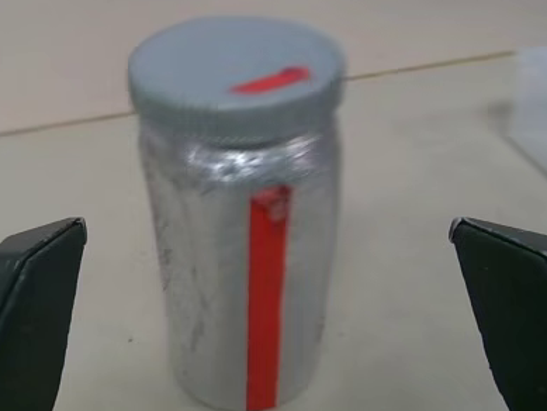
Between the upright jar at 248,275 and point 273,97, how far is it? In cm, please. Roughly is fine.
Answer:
About 5 centimeters apart.
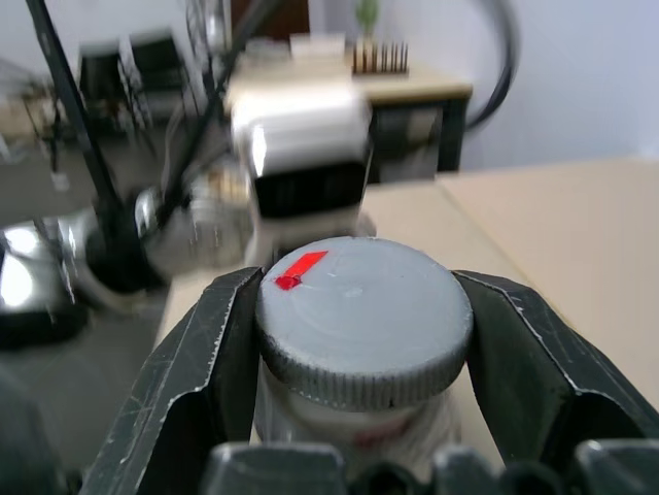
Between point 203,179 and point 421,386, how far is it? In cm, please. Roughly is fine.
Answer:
About 19 centimeters apart.
